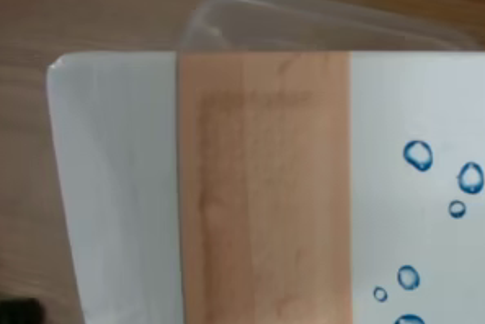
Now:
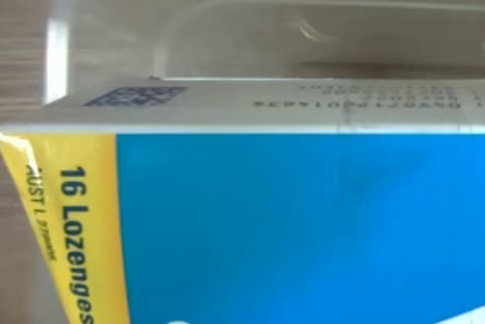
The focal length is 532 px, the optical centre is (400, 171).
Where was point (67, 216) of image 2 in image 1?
moved
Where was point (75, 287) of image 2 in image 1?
moved
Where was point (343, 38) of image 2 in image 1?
hidden
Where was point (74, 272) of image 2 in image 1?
moved
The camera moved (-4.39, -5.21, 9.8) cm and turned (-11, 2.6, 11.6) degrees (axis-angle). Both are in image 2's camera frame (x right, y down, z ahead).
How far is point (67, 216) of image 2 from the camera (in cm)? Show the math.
In image 1: it moved, so can't triangulate
Estimated depth ≈ 5.7 cm
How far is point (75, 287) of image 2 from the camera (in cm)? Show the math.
In image 1: it moved, so can't triangulate
Estimated depth ≈ 6.0 cm
